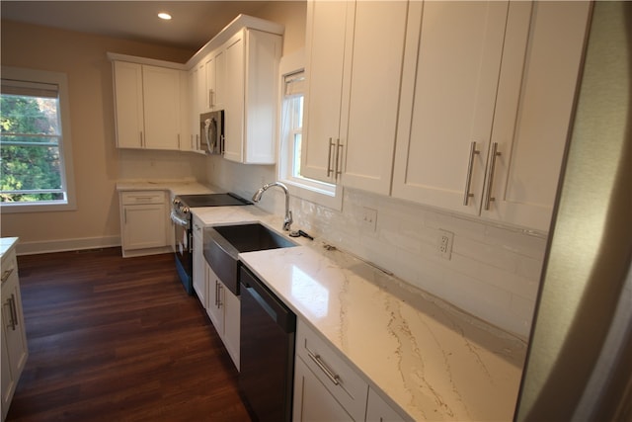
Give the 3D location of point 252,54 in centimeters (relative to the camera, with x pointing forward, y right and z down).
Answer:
(257, -49, -121)

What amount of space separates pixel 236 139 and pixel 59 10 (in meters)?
2.33

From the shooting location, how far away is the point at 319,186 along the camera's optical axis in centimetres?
239

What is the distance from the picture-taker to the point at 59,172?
4.18 meters

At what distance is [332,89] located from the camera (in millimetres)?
1530

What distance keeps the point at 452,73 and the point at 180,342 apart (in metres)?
2.50

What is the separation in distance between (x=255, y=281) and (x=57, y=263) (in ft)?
11.6

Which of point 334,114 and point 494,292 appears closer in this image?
point 494,292

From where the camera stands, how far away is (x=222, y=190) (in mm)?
4172

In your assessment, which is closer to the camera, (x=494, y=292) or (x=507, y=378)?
(x=507, y=378)

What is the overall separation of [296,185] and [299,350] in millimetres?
1427

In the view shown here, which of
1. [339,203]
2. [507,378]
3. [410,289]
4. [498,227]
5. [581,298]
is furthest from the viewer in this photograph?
[339,203]

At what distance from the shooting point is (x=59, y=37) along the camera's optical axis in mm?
3867

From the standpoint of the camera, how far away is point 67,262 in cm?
393

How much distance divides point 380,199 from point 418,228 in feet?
0.93

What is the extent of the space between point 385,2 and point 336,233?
1.26 metres

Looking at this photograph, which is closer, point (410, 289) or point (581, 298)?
point (581, 298)

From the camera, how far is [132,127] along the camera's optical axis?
13.6ft

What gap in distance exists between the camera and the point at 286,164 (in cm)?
279

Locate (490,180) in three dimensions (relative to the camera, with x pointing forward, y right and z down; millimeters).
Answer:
(880, 461, -81)

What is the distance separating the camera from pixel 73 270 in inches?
146

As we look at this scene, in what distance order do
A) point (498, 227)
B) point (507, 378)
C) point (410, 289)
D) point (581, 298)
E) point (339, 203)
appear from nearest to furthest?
point (581, 298) < point (507, 378) < point (498, 227) < point (410, 289) < point (339, 203)

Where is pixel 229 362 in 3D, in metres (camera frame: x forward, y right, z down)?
(2.29, -0.60, 1.04)
